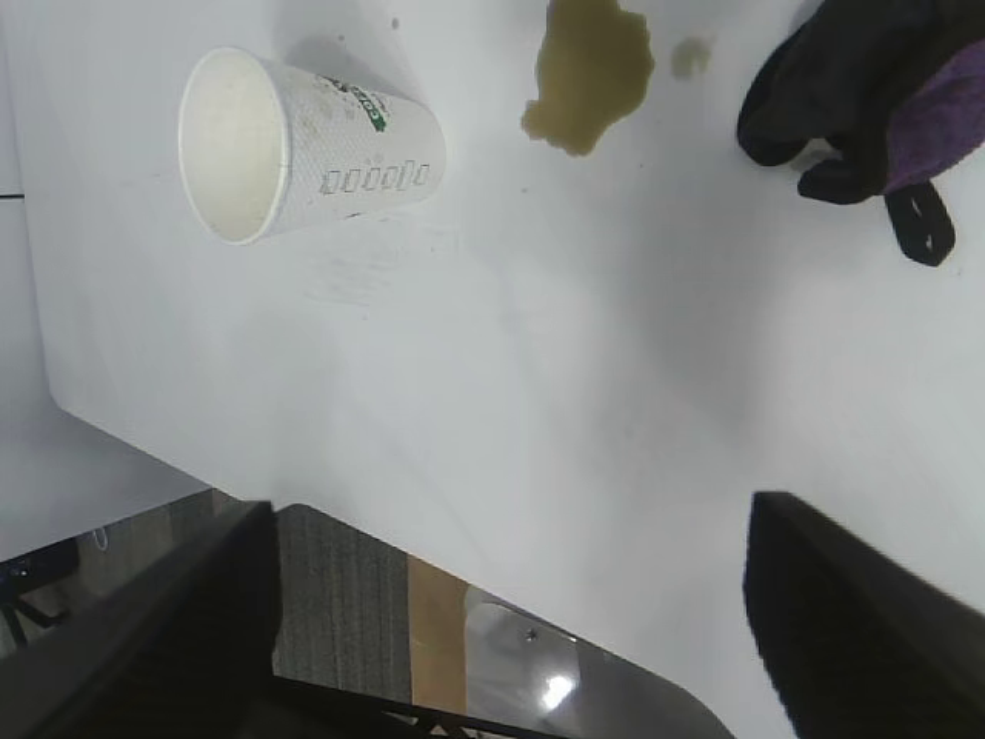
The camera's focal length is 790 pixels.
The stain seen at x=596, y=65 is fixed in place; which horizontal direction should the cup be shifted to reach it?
right
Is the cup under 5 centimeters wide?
no
